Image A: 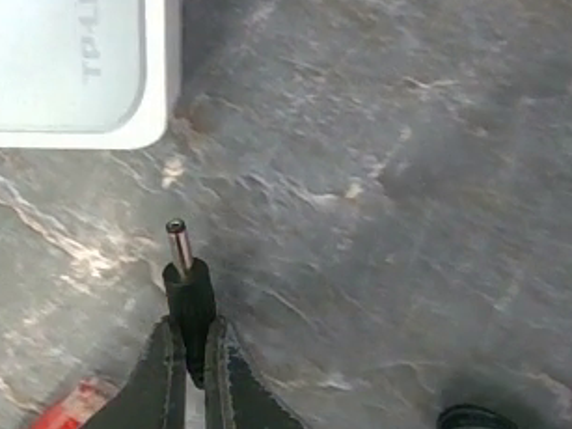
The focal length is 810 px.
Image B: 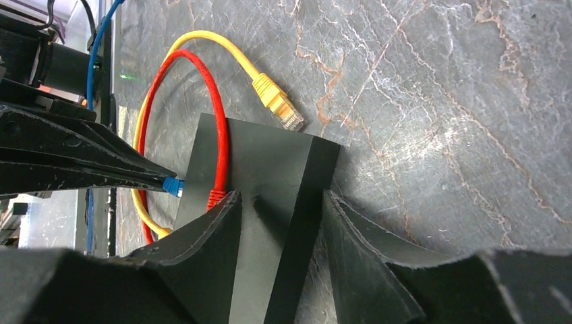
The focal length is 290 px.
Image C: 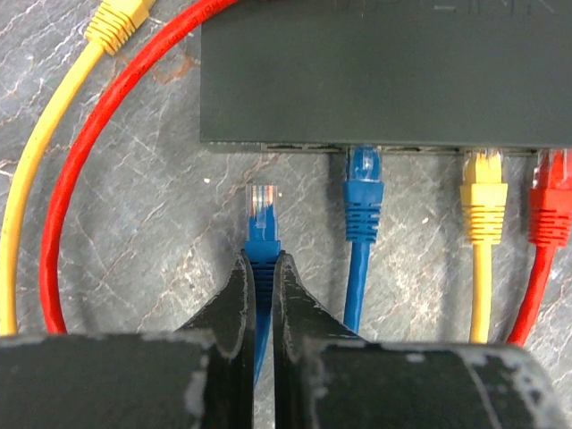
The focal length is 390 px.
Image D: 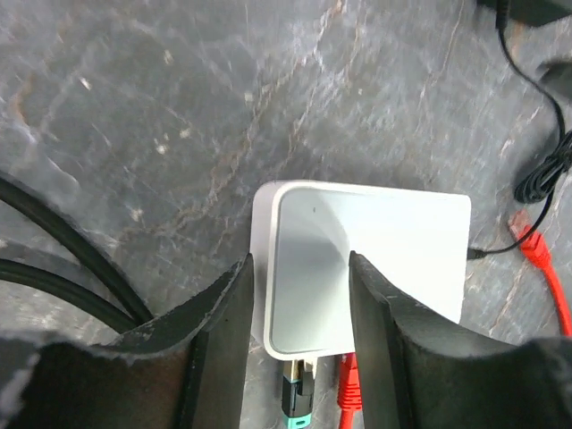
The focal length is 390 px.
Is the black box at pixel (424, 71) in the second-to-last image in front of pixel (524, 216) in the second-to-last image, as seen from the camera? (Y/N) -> Y
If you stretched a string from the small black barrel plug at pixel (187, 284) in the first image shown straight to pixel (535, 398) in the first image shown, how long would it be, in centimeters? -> 7.4
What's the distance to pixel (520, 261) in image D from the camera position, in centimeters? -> 23.3
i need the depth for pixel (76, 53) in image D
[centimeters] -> 13.7
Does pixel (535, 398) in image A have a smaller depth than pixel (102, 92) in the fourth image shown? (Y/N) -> N
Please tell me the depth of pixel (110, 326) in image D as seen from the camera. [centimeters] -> 14.4
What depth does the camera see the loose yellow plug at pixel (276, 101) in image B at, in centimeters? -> 17.3
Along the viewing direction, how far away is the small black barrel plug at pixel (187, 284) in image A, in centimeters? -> 14.2
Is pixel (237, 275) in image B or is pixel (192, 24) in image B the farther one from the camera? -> pixel (192, 24) in image B
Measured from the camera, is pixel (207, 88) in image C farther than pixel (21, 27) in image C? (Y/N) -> N
